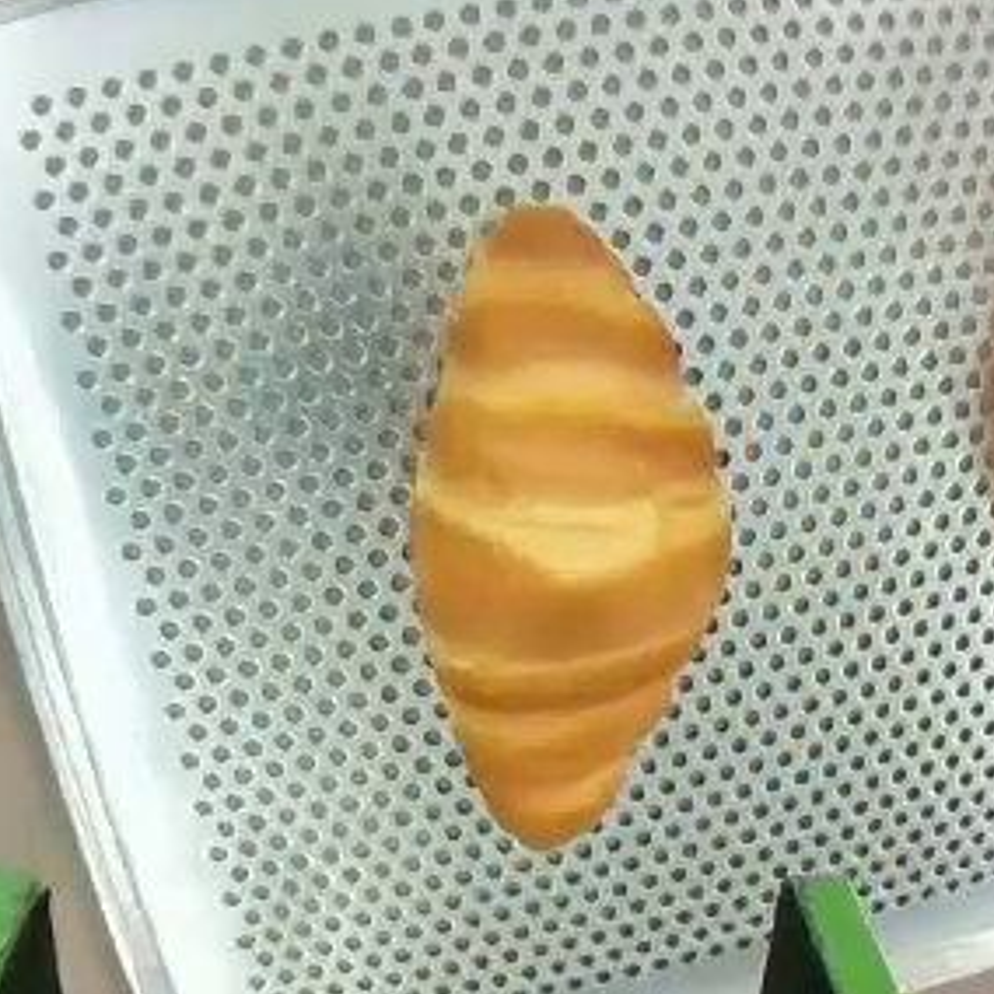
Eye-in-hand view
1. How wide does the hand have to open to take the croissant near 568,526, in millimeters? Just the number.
65
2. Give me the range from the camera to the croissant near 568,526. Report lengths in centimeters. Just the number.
24.8
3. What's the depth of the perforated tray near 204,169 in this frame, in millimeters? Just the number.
269
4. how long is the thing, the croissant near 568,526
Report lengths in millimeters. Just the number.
140
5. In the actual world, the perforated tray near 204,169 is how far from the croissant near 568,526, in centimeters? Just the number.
11.2
